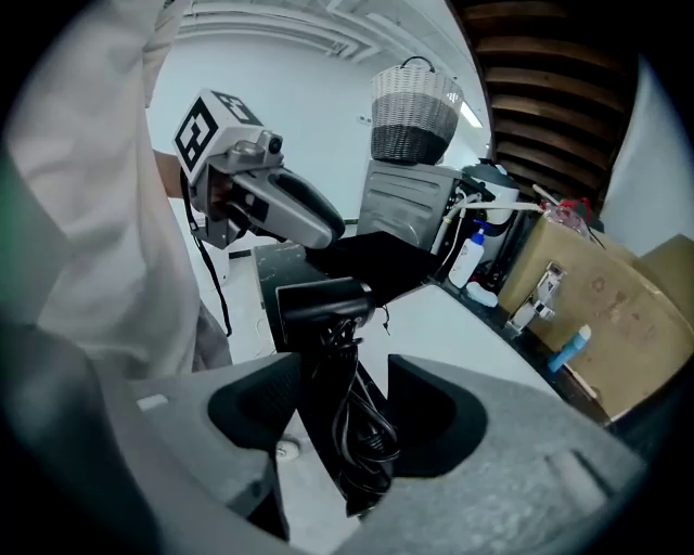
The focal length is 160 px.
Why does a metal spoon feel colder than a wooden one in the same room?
Metal conducts heat away from your hand faster than wood does.
Tell me how far into the scene the spot at <373, 257> sits, measured from the camera.
I'd estimate 43.2 cm.
Quick one: the spot at <320, 301> or the point at <332, 185>, which is farther out from the camera?
The more distant is the point at <332, 185>.
Could you figure out which of the point at <305, 229> and the point at <297, 193> is farther away?
I think the point at <297, 193>.
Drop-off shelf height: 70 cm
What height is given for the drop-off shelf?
70 cm
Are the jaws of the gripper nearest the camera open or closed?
Partly open
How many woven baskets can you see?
One
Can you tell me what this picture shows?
A fisheye view from a gripper shows a black object with a bundled cord, a second gripper with black-and-white markers, and a cluttered surface with a basket, bottles and a cardboard box.
